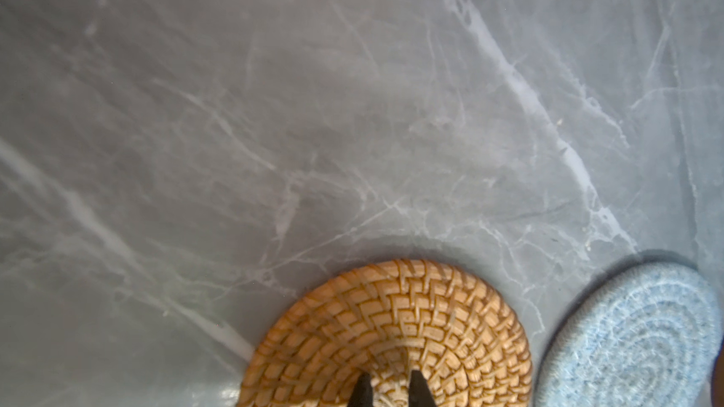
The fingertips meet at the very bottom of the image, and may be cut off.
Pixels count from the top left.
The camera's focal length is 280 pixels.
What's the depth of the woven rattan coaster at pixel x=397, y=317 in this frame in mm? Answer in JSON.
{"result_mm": 95}
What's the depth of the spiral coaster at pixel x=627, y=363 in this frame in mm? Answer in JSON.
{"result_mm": 131}
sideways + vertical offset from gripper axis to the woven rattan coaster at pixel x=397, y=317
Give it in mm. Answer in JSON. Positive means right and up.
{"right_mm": 3, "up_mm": 20}
